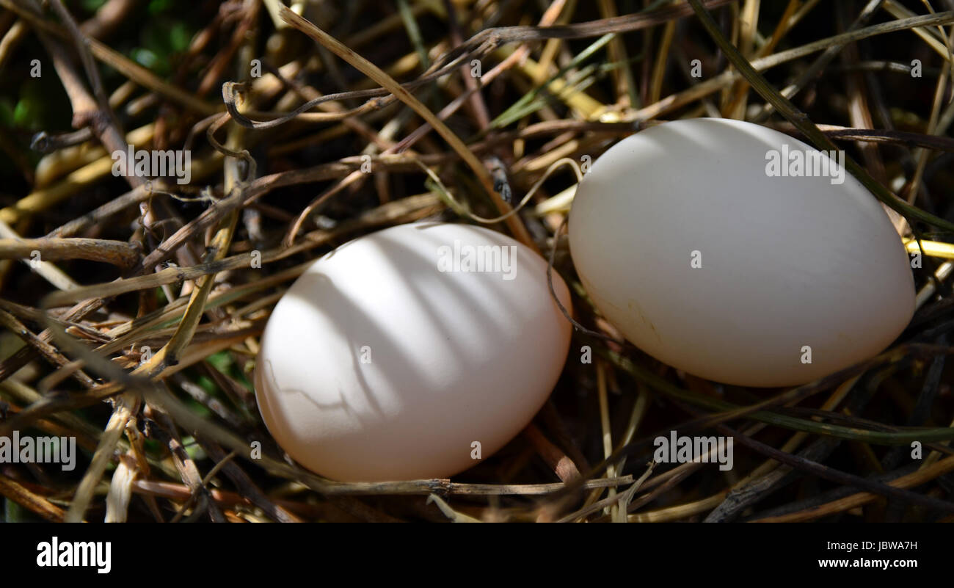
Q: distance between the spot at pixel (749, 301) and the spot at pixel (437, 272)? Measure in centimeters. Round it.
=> 4
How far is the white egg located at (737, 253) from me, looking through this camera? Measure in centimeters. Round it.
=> 11
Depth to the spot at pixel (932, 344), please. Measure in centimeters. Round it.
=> 12
